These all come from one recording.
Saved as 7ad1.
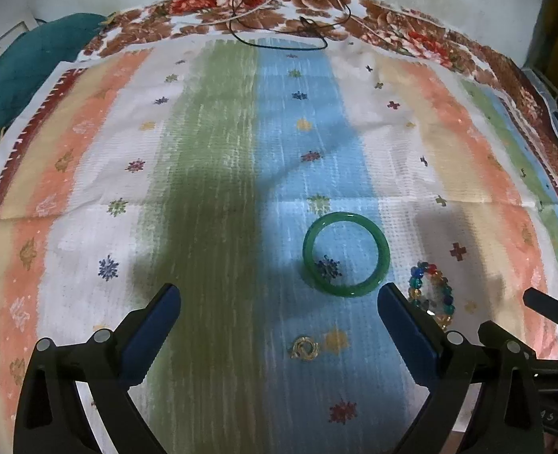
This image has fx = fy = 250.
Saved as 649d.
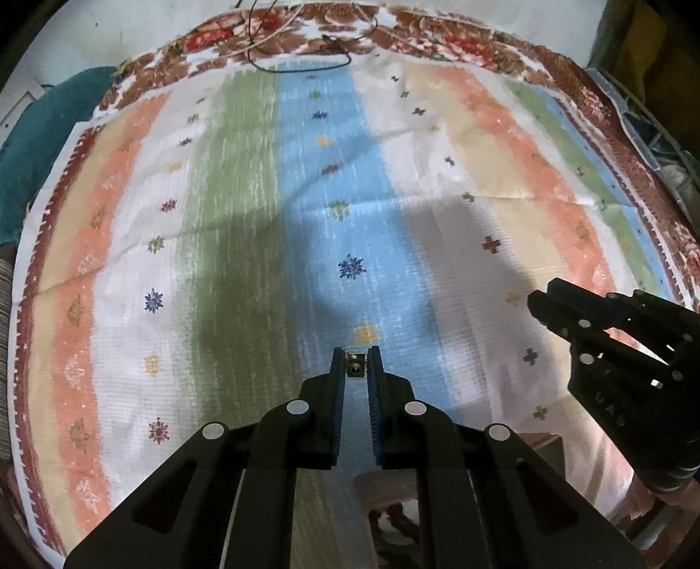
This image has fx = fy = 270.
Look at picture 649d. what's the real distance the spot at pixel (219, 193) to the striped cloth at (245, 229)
6.1 cm
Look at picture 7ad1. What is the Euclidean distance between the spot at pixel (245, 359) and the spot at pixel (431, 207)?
22.6 cm
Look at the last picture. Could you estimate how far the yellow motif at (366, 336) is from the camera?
20.9 cm
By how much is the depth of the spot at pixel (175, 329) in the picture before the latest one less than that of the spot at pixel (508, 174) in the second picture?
13.3 cm
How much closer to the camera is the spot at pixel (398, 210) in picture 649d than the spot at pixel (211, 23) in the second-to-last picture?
15.5 cm
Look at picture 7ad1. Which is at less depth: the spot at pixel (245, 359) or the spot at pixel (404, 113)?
the spot at pixel (245, 359)
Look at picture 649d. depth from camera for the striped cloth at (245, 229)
24.0 cm
